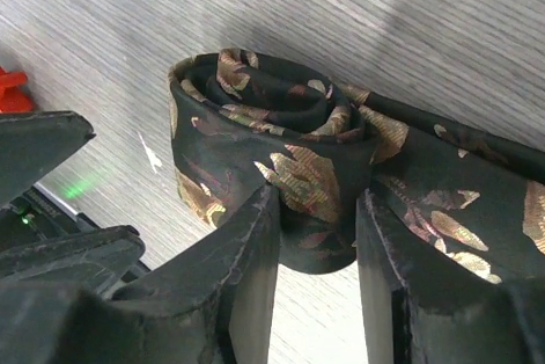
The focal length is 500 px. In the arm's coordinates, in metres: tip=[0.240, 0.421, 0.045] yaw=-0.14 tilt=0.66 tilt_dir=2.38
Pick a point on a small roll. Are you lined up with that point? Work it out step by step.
Small roll: pixel (265, 133)
Spot straight below the gripper: (317, 199)
Offset right in the picture ≈ -0.012 m
Offset up in the picture ≈ 0.023 m
Picture right, in the arm's axes = (cos(yaw), sin(yaw)) = (cos(-0.14), sin(-0.14)) = (0.990, -0.140)
Picture up, in the arm's axes = (-sin(yaw), cos(yaw)) = (0.140, 0.990)
Move = offset right × picture right + offset up × picture up = -0.012 × (0.990, -0.140) + 0.023 × (0.140, 0.990) = (-0.009, 0.024) m
New position = tip + move = (0.240, 0.421) + (-0.009, 0.024) = (0.231, 0.445) m
Length of the move = √((-0.009)² + 0.024²) = 0.026 m
Lined up (within 0.02 m)? 0.026 ≥ 0.02, so no
